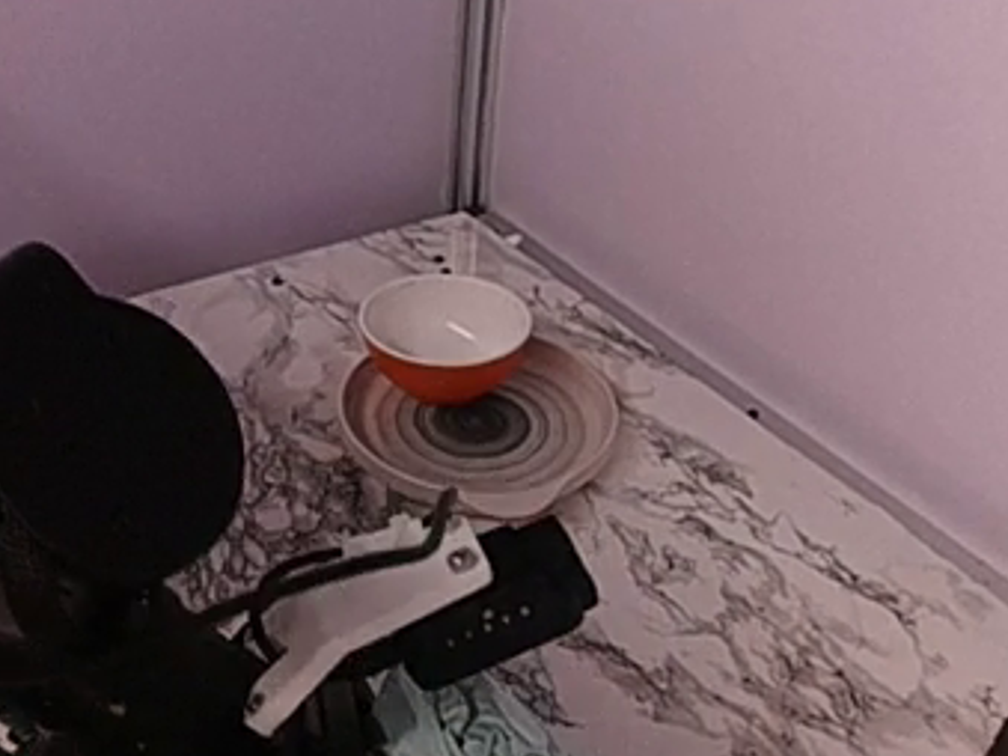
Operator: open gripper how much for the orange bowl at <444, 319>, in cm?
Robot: 11.1
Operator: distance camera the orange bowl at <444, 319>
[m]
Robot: 0.733
